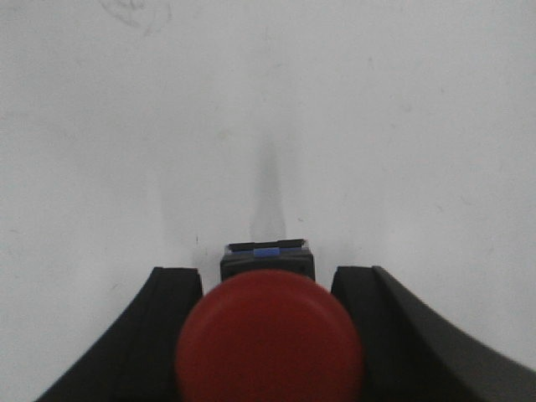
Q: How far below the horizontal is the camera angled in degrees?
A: 86
